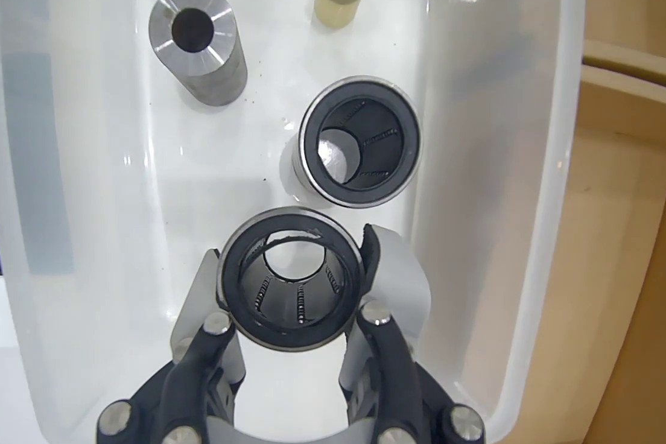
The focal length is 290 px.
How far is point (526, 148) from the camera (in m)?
0.105
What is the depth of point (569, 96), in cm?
9.1
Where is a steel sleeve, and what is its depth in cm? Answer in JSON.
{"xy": [197, 43], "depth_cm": 12.9}
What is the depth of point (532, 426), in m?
0.251
